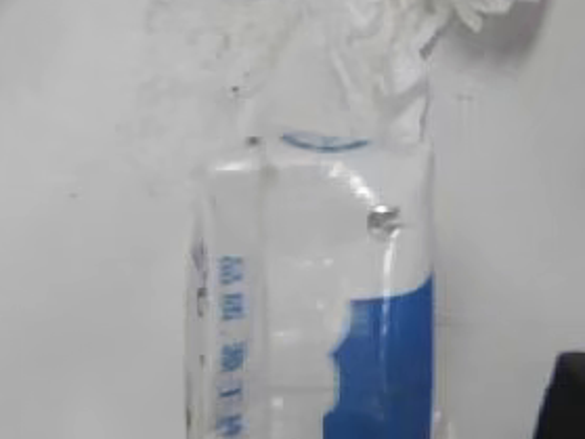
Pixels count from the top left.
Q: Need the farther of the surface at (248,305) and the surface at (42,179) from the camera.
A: the surface at (42,179)
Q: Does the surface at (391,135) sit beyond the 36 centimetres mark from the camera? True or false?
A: false
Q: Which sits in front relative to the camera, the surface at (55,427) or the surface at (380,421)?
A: the surface at (380,421)
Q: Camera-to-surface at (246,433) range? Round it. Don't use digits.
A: fifteen centimetres
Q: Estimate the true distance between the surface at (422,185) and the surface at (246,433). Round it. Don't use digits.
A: four centimetres
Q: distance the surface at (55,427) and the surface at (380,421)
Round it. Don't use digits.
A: twelve centimetres
